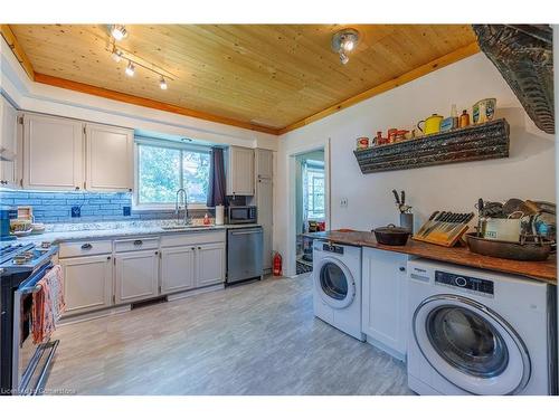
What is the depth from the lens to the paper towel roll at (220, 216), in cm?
376.2
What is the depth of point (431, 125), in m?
2.04
